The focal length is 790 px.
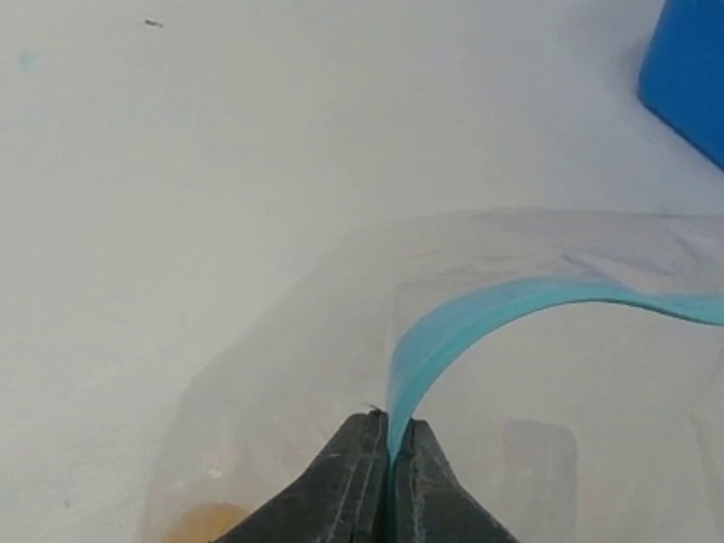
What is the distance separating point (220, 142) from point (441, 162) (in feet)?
0.458

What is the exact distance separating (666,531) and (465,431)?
118 millimetres

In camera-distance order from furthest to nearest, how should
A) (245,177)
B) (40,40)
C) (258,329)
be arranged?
(40,40) > (245,177) > (258,329)

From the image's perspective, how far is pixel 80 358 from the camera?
40.4cm

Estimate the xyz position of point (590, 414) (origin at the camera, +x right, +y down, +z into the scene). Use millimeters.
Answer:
(125, 78, 417)

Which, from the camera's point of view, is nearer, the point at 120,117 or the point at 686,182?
the point at 120,117

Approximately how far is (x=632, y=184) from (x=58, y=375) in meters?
0.377

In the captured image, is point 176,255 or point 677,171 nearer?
point 176,255

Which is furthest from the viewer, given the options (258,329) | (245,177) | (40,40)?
(40,40)

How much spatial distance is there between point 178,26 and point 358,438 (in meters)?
0.478

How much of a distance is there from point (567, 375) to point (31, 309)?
286 millimetres

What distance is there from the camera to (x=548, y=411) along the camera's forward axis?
417 millimetres

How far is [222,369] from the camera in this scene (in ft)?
1.348

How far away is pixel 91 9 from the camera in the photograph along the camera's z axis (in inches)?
21.54

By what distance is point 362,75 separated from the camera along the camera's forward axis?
55.2cm

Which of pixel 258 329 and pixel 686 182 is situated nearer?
pixel 258 329

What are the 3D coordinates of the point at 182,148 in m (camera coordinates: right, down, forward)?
(-0.107, -0.073, 0.492)

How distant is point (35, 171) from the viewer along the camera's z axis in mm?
466

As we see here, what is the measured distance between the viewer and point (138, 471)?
37.5 cm

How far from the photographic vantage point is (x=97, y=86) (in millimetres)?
509

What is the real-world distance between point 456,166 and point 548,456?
0.204 metres

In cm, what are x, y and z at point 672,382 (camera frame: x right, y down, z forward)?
(17.7, 6.3, 43.3)

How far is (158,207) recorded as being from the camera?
464 mm
